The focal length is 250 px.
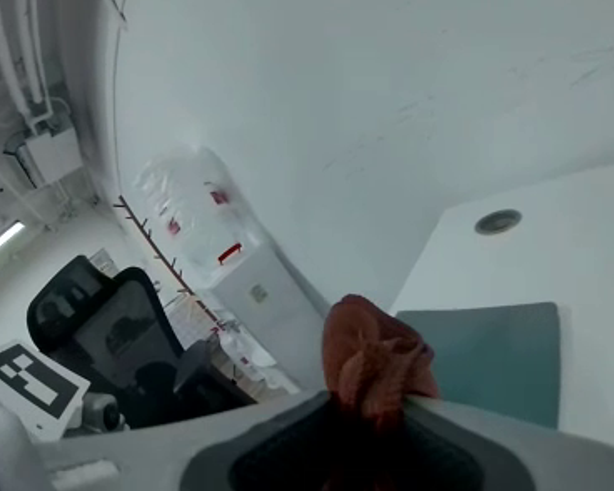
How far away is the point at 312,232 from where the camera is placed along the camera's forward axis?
0.844 metres

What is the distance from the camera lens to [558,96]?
0.820ft

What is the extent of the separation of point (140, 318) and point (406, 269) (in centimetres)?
89.1

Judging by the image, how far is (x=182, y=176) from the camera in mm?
984

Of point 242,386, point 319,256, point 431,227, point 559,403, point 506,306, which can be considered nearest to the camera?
point 559,403

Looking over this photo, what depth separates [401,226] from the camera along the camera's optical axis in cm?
59.4

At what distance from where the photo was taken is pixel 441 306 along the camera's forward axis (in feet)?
0.802

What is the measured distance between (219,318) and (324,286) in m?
0.530

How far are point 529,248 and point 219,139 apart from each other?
1005 millimetres

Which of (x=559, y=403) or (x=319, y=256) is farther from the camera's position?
(x=319, y=256)

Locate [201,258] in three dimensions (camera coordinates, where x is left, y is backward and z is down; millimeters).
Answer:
(443, -1039, 47)

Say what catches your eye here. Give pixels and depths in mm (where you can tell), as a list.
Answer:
- cloth (366, 364)
- notebook (499, 354): 143 mm

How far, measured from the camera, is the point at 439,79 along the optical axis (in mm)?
373

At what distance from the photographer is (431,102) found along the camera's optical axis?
15.95 inches

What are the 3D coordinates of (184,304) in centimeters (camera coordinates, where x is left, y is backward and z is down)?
(118.7, -231.8, 54.2)

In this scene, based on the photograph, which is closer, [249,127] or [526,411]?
[526,411]

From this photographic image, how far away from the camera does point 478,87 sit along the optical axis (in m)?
0.336

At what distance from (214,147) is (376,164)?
709 mm
